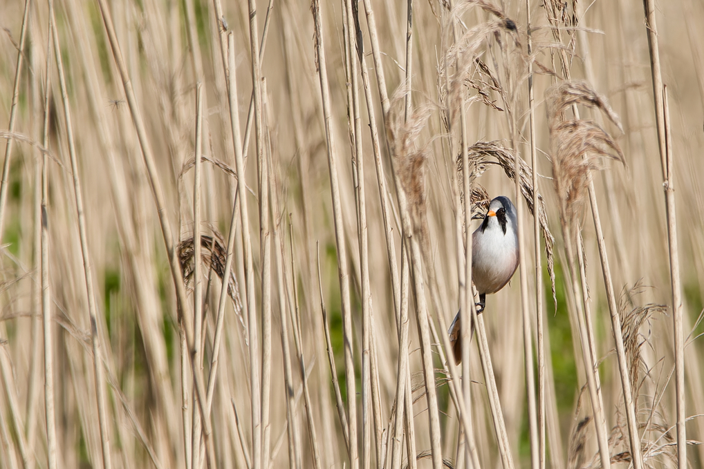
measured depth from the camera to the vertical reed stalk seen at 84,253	27.9 in
